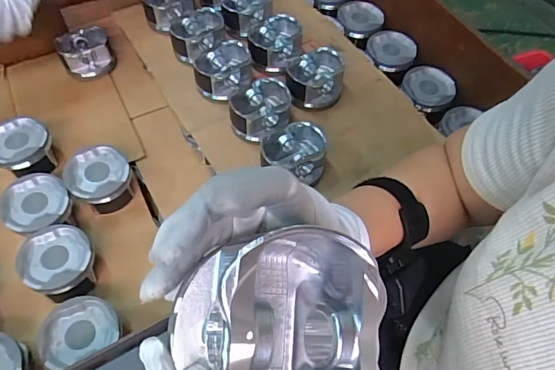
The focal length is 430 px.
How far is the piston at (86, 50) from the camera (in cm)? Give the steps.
Edge pixels: (61, 61), (111, 44)
Physical size ≈ 10.0 cm
Apparent size = √((111 - 61)² + (61 - 44)²) = 53 px
Depth = focal length · physical size / apparent size = 430 · 10.0 / 53 = 81.1 cm
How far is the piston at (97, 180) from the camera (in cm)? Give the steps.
Edge pixels: (62, 178), (132, 178)
Physical size ≈ 10.6 cm
Apparent size = 132 - 62 = 70 px
Depth = focal length · physical size / apparent size = 430 · 10.6 / 70 = 65.1 cm
